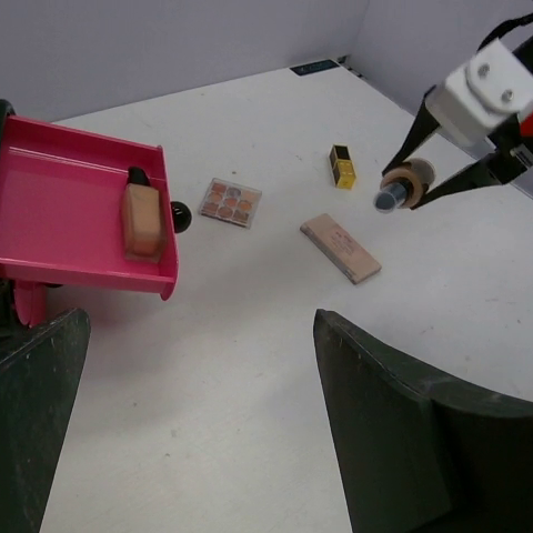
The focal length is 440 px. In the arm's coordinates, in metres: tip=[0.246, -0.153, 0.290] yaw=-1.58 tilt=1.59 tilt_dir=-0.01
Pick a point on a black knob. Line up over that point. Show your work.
Black knob: pixel (180, 210)
Spot straight below the gripper: (169, 506)
Error right in the image ≈ -0.011 m (measured parallel to the ground, though from here the point appears right of the landing spot)
Error up in the image ≈ 0.220 m
Image right, in the arm's axes = (cos(yaw), sin(yaw)) = (cos(-1.58), sin(-1.58)) = (-0.009, -1.000)
Image up, in the arm's axes = (-sin(yaw), cos(yaw)) = (1.000, -0.009)
Move = error right * image right + error up * image up = -0.011 * (-0.009, -1.000) + 0.220 * (1.000, -0.009) = (0.220, 0.009) m
Target = tip + move = (0.246, -0.153) + (0.220, 0.009) = (0.466, -0.144) m
Length of the move = sqrt(0.220^2 + 0.009^2) = 0.220 m
Lined up before moving (within 0.02 m)? 0.220 >= 0.02, so no
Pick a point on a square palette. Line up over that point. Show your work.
Square palette: pixel (229, 202)
Spot straight below the gripper: (169, 506)
Error right in the image ≈ 0.052 m
Error up in the image ≈ 0.361 m
Image right, in the arm's axes = (cos(yaw), sin(yaw)) = (cos(-1.58), sin(-1.58)) = (-0.009, -1.000)
Image up, in the arm's axes = (-sin(yaw), cos(yaw)) = (1.000, -0.009)
Move = error right * image right + error up * image up = 0.052 * (-0.009, -1.000) + 0.361 * (1.000, -0.009) = (0.361, -0.055) m
Target = tip + move = (0.246, -0.153) + (0.361, -0.055) = (0.607, -0.208) m
Length of the move = sqrt(0.361^2 + (-0.055)^2) = 0.365 m
Lined up before moving (within 0.02 m)? 0.365 >= 0.02, so no
